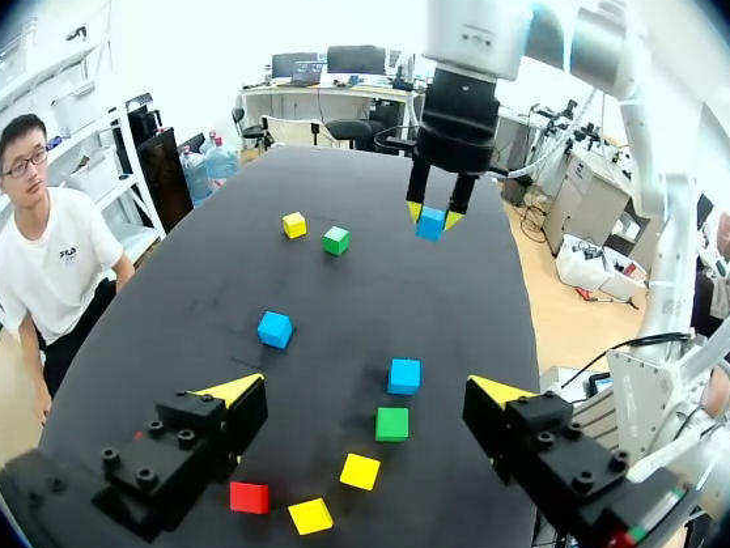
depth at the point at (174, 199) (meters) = 1.572
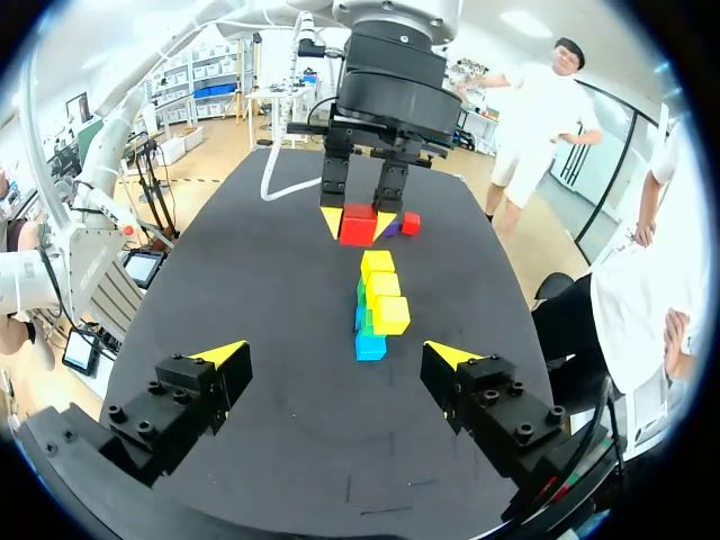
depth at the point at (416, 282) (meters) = 0.367
